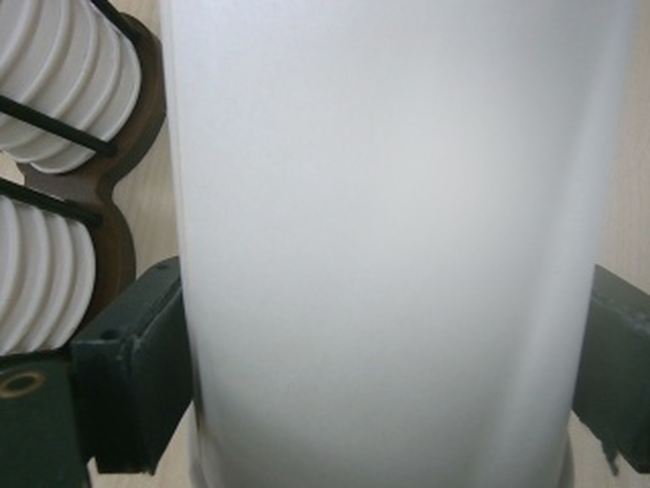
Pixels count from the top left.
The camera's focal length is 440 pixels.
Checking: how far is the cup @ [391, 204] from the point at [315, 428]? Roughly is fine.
4cm
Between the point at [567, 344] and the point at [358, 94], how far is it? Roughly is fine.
5cm
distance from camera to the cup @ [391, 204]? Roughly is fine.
6cm
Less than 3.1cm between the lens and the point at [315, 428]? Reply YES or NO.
NO
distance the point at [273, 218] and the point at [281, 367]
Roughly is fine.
2cm
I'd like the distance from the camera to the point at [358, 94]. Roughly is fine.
5cm
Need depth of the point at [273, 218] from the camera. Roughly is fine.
6cm
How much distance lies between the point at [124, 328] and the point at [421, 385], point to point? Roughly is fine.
5cm
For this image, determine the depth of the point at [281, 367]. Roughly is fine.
7cm
